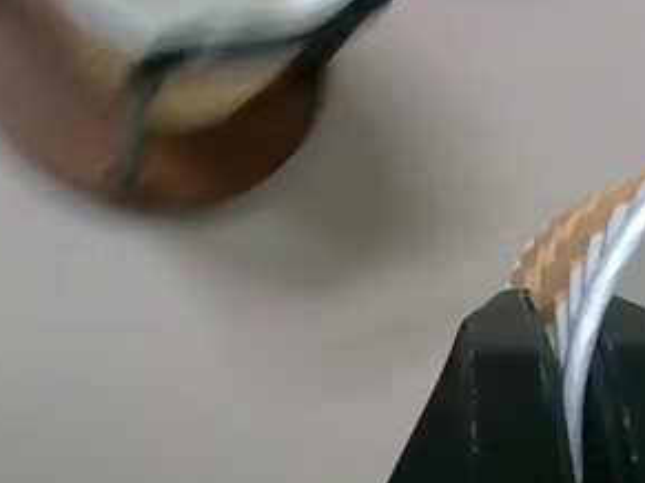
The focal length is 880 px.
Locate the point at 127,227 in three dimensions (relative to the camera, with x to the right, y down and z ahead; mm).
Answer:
(-56, -4, 267)

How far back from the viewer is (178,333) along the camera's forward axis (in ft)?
0.880

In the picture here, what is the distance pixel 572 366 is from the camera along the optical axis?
72 millimetres

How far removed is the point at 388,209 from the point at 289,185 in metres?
0.034

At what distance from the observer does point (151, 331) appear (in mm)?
266

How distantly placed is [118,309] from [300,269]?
5.5cm

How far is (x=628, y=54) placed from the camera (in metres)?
0.320

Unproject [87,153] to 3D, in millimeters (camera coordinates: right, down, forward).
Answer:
(-66, -25, 261)

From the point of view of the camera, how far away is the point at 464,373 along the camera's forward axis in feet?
0.239

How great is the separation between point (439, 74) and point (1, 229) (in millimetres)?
144

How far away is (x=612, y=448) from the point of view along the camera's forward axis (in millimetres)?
66

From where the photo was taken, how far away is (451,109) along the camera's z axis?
29.7 centimetres

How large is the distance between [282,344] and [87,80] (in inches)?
3.78

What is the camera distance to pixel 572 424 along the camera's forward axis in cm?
7.1

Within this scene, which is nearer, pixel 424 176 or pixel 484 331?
pixel 484 331

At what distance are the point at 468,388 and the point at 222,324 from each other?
0.676ft

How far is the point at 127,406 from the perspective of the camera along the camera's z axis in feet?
0.860

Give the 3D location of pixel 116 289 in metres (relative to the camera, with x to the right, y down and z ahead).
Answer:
(-0.059, 0.014, 0.265)

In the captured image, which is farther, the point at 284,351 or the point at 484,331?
the point at 284,351

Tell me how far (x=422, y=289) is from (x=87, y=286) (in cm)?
10.2
